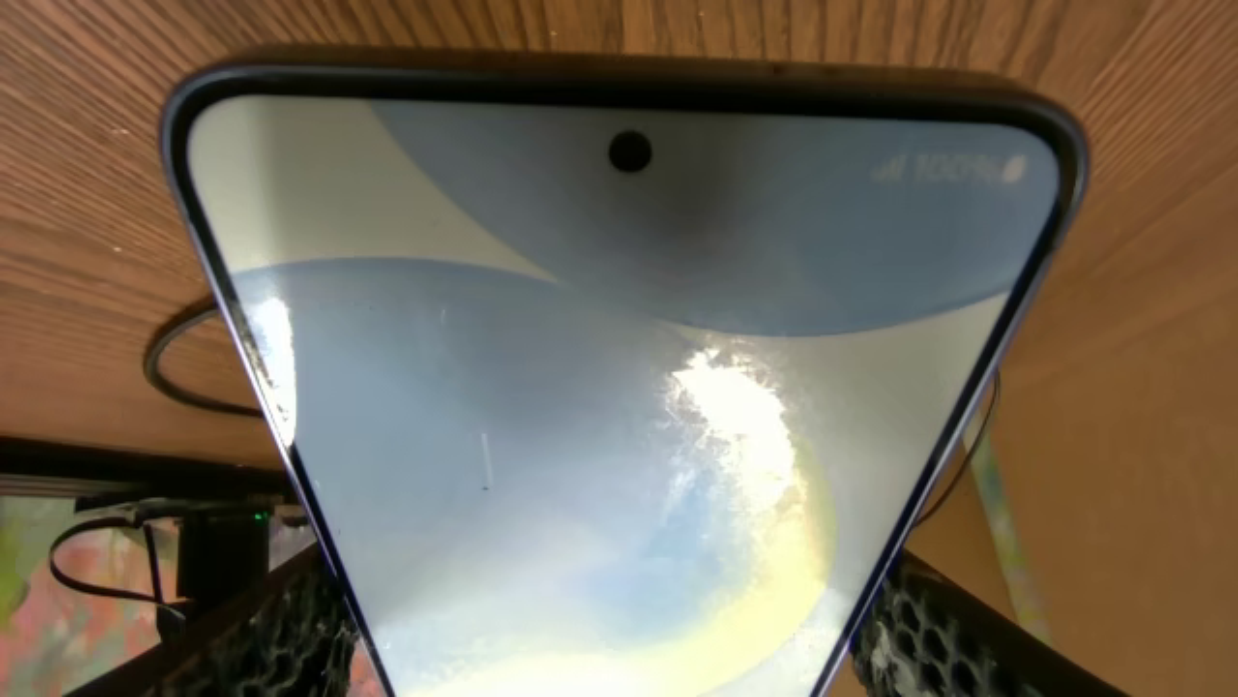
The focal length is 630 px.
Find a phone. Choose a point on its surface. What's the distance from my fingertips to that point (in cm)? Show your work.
Where the fingertips would meet: pixel (613, 571), depth: about 9.5 cm
Phone: pixel (625, 289), depth: about 6.1 cm
Ahead = object depth - fingertip depth = 6.1 - 9.5 = -3.4 cm
Right of the fingertips: about 0.1 cm
Down from the fingertips: about -3.9 cm
Straight-line distance = sqrt(ahead^2 + right^2 + down^2) = sqrt((-3.4)^2 + 0.1^2 + (-3.9)^2) = 5.2 cm
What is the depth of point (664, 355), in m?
0.065
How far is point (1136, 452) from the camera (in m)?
0.576
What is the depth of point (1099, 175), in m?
0.231
